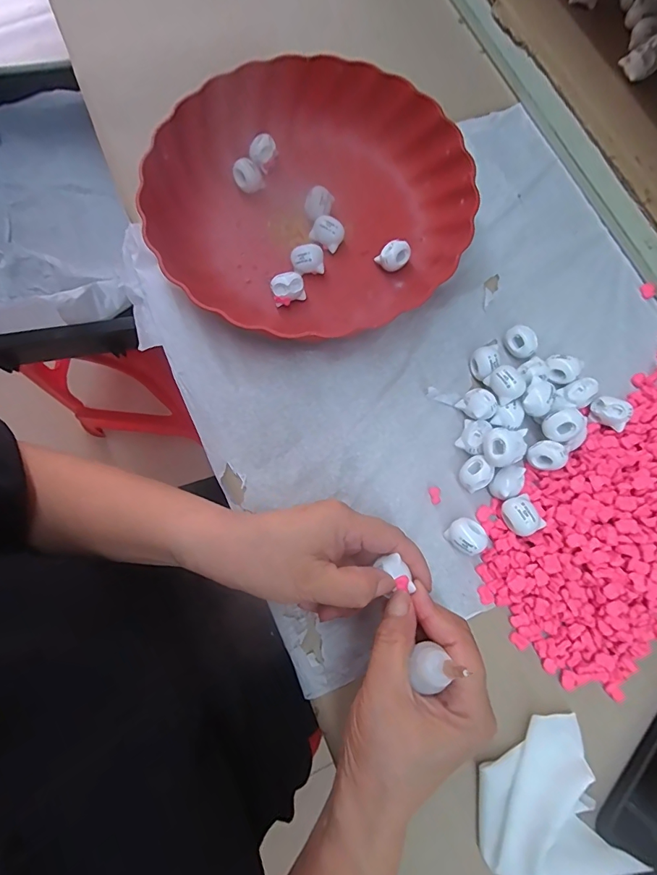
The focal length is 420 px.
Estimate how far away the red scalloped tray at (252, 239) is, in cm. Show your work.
Edges: (136, 196), (479, 196)
Real span: about 27.1 cm
Span in pixels = 479 - 136 = 343 px
Depth = focal length * real span / span in pixels = 420 * 27.1 / 343 = 33.2 cm
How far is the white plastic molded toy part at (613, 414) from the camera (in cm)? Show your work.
Edges: (592, 402), (629, 420)
Real span: about 3.0 cm
Span in pixels = sqrt((629 - 592)^2 + (420 - 402)^2) = 41 px
Depth = focal length * real span / span in pixels = 420 * 3.0 / 41 = 30.7 cm
